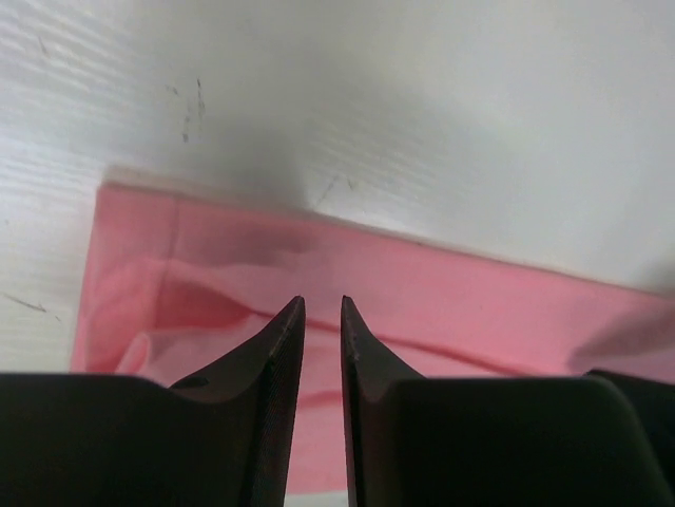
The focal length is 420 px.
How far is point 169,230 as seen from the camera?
0.14 metres

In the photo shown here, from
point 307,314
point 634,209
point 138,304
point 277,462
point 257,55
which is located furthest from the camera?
point 634,209

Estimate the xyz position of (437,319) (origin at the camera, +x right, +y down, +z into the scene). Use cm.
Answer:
(5.2, 3.2, 21.5)

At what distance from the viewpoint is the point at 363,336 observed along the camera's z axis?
0.348ft

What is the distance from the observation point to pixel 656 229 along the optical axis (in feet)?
0.74

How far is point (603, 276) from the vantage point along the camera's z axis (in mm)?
237

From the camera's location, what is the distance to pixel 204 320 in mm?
168

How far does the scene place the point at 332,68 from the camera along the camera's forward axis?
0.427 feet

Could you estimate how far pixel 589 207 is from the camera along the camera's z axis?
200 mm

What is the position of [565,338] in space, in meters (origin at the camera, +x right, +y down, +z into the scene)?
(0.146, 0.052, 0.263)

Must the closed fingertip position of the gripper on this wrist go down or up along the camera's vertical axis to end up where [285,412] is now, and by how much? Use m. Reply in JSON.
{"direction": "down", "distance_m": 0.019}

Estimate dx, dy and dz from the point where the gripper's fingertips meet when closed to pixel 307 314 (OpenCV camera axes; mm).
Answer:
(-7, 9, 37)

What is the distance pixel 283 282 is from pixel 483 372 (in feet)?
0.50

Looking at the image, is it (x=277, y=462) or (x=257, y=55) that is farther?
(x=257, y=55)

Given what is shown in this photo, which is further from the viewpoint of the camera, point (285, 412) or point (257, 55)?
point (257, 55)

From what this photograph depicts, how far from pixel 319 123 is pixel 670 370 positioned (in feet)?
1.14

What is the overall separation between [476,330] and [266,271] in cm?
12.8

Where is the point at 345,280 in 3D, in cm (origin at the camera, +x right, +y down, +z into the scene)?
(0.3, 1.0, 18.2)

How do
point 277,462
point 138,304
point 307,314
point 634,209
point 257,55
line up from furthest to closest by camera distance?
point 634,209
point 307,314
point 138,304
point 257,55
point 277,462

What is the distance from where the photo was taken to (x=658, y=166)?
0.20m

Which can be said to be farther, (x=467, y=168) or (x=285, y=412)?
(x=467, y=168)

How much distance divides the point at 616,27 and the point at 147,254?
18.7 cm

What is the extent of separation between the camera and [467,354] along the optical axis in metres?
0.24

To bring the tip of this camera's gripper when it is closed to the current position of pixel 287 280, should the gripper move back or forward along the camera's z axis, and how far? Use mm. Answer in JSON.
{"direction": "forward", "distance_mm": 23}

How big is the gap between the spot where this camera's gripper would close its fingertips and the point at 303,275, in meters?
0.03

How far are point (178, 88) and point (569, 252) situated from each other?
0.653ft

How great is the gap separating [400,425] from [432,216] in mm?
149
